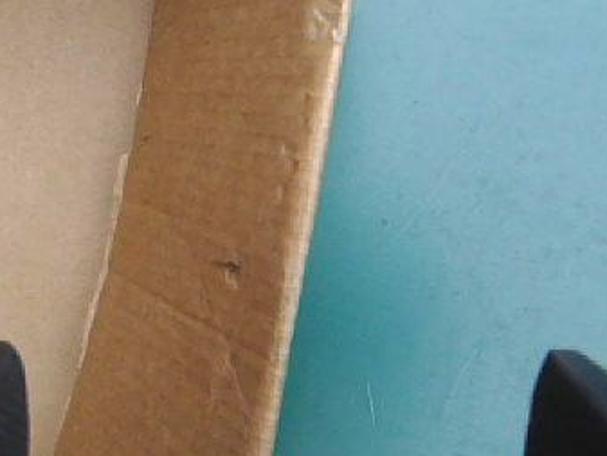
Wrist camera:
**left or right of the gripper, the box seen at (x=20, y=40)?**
I'd say left.

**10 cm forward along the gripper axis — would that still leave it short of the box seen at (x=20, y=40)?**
yes

